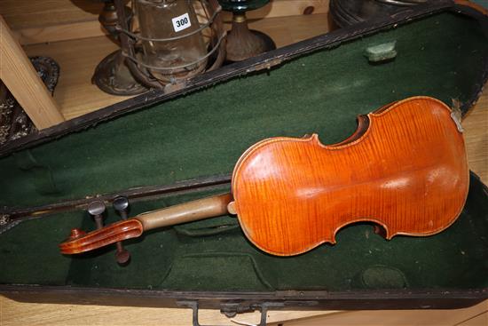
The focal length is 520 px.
| depth to the violin neck | 71.7 cm |
| depth to the metal lamp base at (116,76) | 107.8 cm |
| depth to the metal latch at (265,65) | 70.0 cm |
| depth to the violin scroll | 69.5 cm |
| the violin neck maximum length | 12.7 cm |
| breadth of the violin neck | 2.5 cm |
| the metal lamp base at (116,76) physical width | 10.9 cm |
